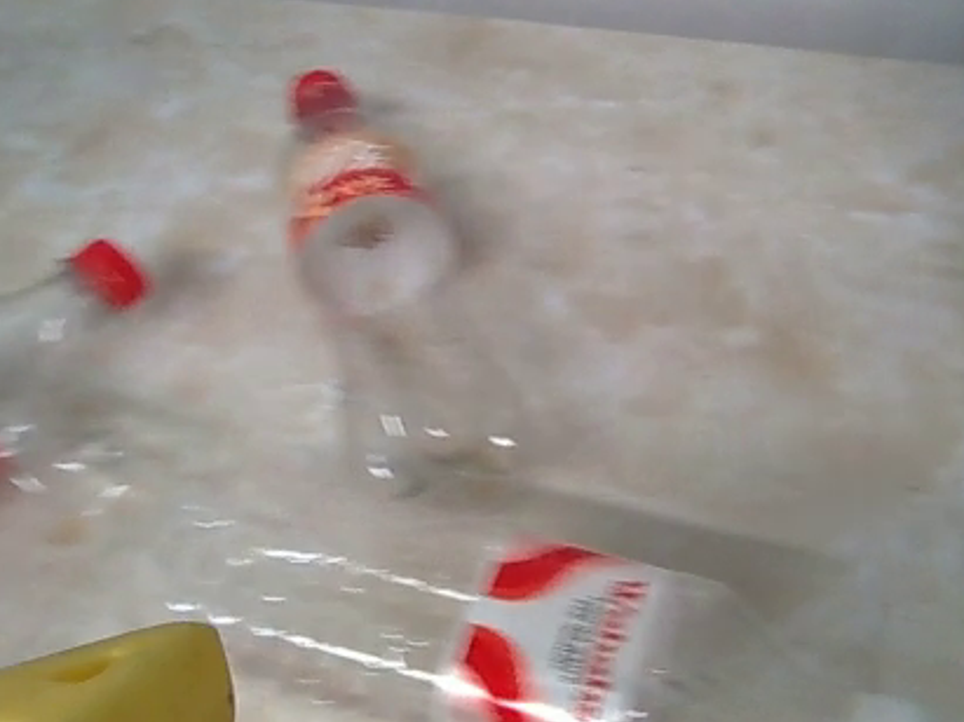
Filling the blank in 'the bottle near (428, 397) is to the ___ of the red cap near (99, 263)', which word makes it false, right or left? left
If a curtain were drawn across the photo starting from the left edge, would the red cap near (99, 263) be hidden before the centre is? yes
